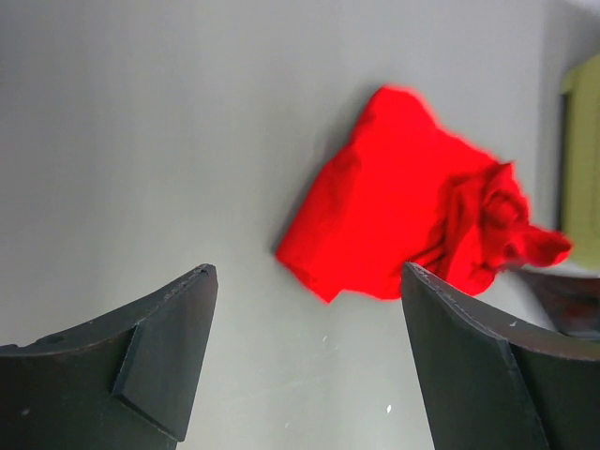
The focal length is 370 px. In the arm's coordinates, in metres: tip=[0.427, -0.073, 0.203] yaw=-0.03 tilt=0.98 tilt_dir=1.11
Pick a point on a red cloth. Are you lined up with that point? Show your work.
Red cloth: at (409, 192)
Going straight down, the gripper lands at: (194, 245)
Gap right in the image ≈ 0.232 m
Gap up in the image ≈ 0.051 m
Image right, in the arm's axes = (cos(yaw), sin(yaw)) = (cos(-0.03), sin(-0.03)) = (1.000, -0.030)
Image up, in the arm's axes = (-sin(yaw), cos(yaw)) = (0.030, 1.000)
Move = gap right * image right + gap up * image up = 0.232 * (1.000, -0.030) + 0.051 * (0.030, 1.000) = (0.234, 0.044) m
New position = tip + move = (0.427, -0.073) + (0.234, 0.044) = (0.661, -0.029) m
Length of the move = sqrt(0.234^2 + 0.044^2) = 0.238 m
Lined up (within 0.02 m)? 0.238 >= 0.02, so no
